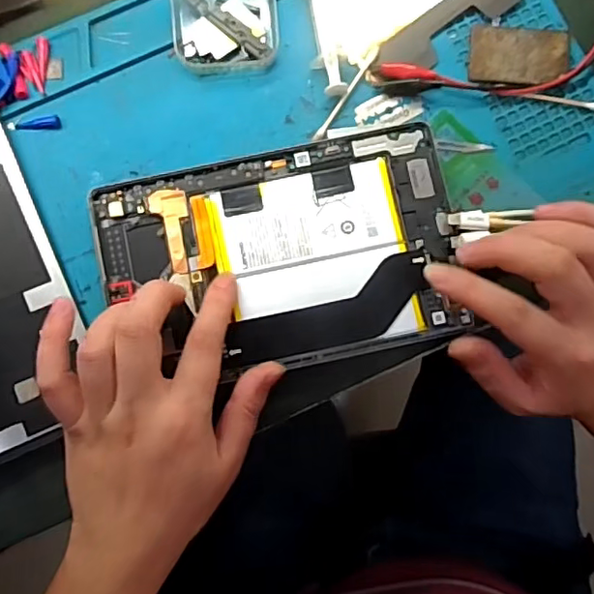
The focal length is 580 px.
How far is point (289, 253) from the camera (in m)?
0.336
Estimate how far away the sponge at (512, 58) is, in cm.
35.9
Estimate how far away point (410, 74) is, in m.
0.353
